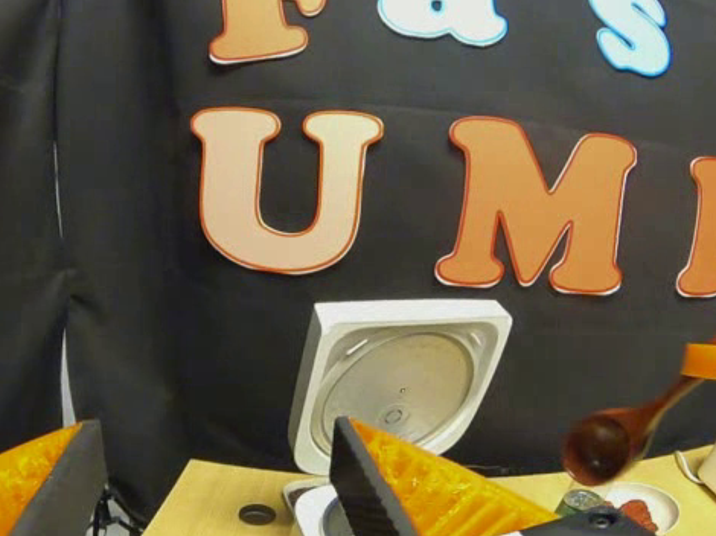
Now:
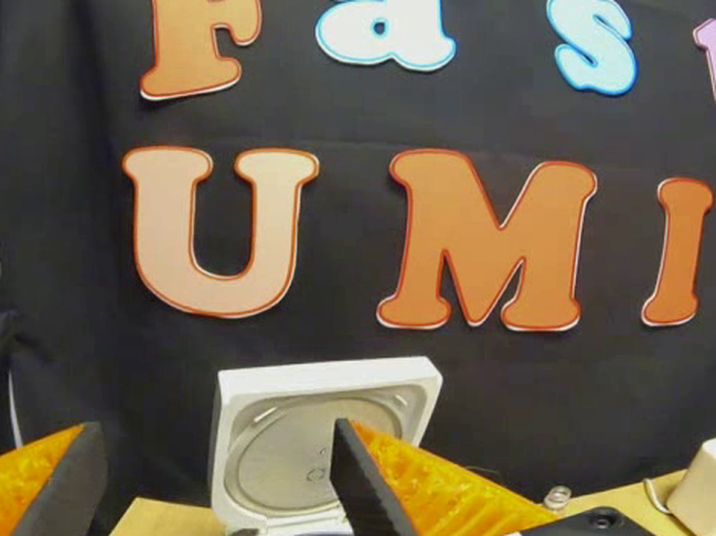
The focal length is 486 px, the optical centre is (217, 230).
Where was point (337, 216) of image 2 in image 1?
[399, 177]
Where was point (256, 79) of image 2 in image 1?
[321, 47]
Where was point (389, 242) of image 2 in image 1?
[447, 203]
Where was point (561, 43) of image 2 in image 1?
[602, 27]
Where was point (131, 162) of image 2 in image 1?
[199, 121]
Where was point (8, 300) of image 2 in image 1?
[67, 260]
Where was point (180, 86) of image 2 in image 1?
[249, 51]
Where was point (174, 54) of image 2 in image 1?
[242, 21]
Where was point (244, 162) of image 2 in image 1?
[312, 122]
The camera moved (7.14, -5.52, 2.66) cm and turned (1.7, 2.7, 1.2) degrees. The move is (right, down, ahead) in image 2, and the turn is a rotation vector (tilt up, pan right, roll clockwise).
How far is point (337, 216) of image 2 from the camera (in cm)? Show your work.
In image 1: (399, 177)
Lens distortion: too large to triangulate
Depth by eye ≈ 72.1 cm
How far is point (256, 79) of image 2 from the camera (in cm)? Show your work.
In image 1: (321, 47)
Lens distortion: too large to triangulate
Depth by eye ≈ 75.0 cm
